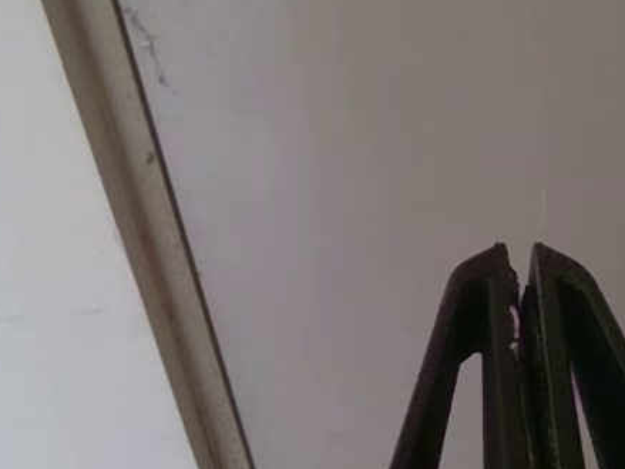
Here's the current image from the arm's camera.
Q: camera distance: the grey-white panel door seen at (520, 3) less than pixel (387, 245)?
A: yep
